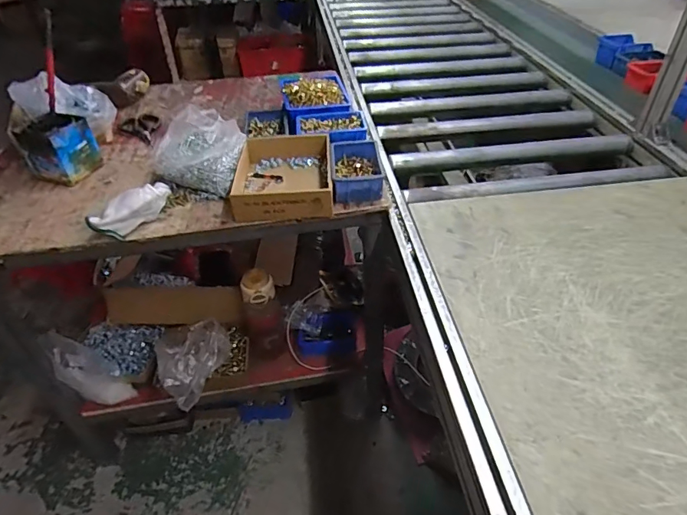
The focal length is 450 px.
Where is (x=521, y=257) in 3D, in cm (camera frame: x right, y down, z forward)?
(29.3, 0.1, 73.4)

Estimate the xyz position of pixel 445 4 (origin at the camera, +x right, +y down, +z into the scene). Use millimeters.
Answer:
(477, -1184, 2110)

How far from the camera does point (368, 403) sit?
4.312ft

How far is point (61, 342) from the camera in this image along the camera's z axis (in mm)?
1091

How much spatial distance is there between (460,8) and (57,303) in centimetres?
209.7

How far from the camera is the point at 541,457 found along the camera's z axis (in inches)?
19.16

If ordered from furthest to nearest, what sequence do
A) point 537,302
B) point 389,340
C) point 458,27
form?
point 458,27 > point 389,340 > point 537,302

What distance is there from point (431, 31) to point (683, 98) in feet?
3.413

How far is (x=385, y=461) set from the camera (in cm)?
123.2

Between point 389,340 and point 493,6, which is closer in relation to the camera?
point 389,340

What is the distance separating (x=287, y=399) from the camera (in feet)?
4.445

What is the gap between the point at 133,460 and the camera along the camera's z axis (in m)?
1.278

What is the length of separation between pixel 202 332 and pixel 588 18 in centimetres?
202.0

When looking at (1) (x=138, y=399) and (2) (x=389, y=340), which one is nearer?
(1) (x=138, y=399)

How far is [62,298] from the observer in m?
1.783

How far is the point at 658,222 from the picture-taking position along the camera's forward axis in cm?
79.0

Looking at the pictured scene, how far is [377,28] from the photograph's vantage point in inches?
73.80

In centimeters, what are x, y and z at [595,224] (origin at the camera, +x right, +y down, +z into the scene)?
(45.0, -5.8, 79.5)

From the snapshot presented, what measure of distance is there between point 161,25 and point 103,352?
1.784 m

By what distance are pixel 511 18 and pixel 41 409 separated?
7.426 ft

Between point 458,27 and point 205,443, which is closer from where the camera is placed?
point 205,443

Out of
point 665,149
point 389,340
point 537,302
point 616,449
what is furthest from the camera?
point 389,340

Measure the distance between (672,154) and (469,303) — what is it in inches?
26.79
